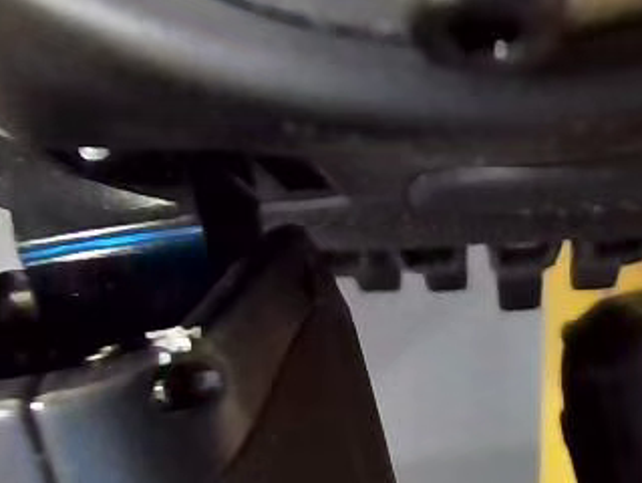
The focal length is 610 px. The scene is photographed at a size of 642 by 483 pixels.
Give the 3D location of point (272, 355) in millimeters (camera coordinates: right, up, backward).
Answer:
(-5, -12, -62)

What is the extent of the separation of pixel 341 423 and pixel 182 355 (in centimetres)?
2.5

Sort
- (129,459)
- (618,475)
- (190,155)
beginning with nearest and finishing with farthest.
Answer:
(129,459)
(190,155)
(618,475)

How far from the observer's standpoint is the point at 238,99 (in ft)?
0.198

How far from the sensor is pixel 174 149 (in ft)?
0.230

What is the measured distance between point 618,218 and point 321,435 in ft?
0.168

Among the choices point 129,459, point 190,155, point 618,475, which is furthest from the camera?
point 618,475

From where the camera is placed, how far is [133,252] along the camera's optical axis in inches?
2.84

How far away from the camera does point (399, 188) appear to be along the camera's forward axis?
7.4cm

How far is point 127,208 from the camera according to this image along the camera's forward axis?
0.239 ft

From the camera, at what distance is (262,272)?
6.7cm

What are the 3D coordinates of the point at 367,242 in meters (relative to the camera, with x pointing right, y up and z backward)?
(0.007, 0.000, -0.089)

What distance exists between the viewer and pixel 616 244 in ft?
0.301

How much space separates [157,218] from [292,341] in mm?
20

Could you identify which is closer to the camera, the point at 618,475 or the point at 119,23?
the point at 119,23

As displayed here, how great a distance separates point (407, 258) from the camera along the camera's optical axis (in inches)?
3.99

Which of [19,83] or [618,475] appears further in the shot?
[618,475]

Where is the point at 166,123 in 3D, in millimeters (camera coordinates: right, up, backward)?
(-15, 11, -66)

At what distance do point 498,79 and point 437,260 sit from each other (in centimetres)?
4.9

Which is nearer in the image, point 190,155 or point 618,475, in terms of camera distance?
point 190,155

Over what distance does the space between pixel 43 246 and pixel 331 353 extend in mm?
34

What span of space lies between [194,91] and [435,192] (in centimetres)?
2.9

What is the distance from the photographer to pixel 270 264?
6.9cm
